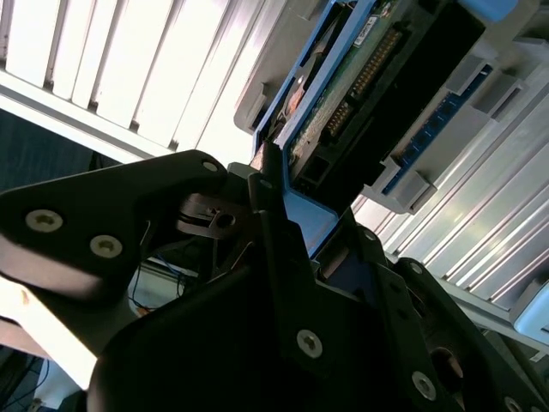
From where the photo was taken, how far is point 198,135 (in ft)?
1.073

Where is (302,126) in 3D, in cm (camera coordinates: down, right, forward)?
(-3.5, 1.3, 15.4)

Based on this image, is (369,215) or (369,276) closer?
(369,276)

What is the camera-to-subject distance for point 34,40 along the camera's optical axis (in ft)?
0.931

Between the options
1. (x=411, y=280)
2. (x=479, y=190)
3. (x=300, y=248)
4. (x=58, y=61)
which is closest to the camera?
(x=300, y=248)

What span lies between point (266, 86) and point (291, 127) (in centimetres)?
14.7

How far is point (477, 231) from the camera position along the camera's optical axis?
38.2 centimetres

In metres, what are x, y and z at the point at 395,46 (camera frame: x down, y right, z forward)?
(-0.052, 0.041, 0.113)

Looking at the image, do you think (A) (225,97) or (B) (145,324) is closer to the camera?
(B) (145,324)

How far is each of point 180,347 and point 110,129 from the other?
1.026ft

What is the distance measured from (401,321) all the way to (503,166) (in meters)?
0.333

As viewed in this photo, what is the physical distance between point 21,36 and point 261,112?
21.0cm

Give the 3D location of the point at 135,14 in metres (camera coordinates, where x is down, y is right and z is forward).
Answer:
(-0.154, -0.113, 0.274)

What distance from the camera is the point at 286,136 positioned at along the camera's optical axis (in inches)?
6.44

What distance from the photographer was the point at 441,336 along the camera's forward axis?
0.103 m

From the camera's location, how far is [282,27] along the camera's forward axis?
0.275 metres

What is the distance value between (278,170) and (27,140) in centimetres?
137.8

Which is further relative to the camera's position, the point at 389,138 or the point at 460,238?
the point at 460,238

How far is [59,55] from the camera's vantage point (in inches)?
11.42

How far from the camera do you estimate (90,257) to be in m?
0.067

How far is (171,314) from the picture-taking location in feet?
0.219

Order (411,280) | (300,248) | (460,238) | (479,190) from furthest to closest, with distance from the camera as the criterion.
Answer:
(460,238)
(479,190)
(411,280)
(300,248)

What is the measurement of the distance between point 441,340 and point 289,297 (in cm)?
5.8
